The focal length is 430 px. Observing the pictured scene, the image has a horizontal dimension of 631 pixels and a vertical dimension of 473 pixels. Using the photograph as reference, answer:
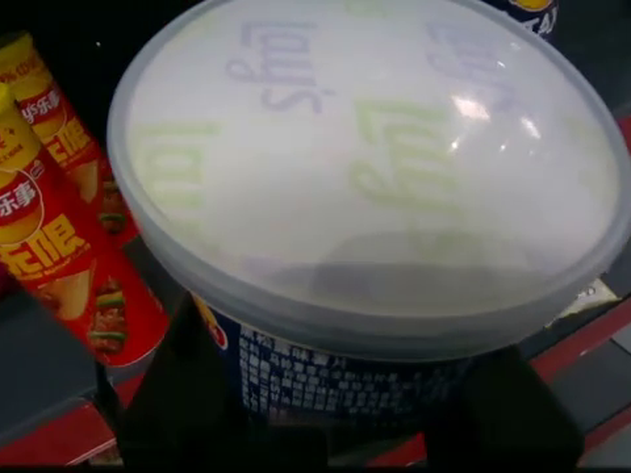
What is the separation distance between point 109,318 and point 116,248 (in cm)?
4.9

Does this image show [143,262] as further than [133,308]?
Yes

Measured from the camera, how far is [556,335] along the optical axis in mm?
695

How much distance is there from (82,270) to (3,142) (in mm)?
86

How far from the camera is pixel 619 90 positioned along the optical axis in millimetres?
431

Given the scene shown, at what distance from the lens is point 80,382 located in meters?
0.311

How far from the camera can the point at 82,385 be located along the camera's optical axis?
1.012ft

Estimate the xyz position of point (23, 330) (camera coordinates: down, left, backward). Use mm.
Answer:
(88, 273, -376)

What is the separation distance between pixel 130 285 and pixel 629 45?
0.580 meters

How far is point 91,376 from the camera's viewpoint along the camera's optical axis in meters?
0.313

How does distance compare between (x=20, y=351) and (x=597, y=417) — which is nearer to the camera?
(x=20, y=351)

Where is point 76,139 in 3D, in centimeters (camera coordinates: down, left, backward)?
(-8.9, 21.9, -37.7)

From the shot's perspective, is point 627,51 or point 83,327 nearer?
point 83,327

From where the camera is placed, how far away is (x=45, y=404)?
30.4 centimetres

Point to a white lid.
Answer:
(368,184)

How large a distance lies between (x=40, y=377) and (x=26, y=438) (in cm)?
4.8

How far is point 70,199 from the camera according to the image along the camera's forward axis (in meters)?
0.247

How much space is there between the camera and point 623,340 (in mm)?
1197
